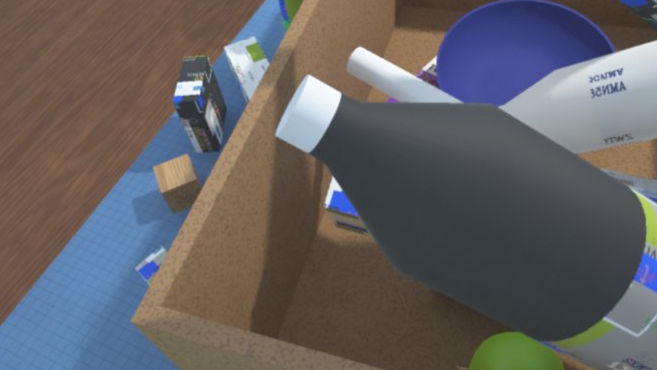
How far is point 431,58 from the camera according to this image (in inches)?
27.84

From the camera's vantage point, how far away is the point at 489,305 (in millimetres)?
240

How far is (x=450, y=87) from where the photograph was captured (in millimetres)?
597

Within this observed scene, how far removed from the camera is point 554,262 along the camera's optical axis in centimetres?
22.1

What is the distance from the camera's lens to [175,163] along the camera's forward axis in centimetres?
59.7

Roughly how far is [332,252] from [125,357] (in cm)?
22.3

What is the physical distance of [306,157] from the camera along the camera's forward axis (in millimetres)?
489

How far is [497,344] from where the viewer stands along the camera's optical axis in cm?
41.1

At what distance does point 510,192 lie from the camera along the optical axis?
0.21m

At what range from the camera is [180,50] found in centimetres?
177.0

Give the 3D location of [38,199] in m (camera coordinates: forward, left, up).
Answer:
(1.454, 0.787, -0.039)

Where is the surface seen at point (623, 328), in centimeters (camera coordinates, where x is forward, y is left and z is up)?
(23.5, -12.8, -6.2)

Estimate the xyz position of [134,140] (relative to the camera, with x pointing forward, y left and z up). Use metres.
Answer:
(1.546, 0.557, 0.126)
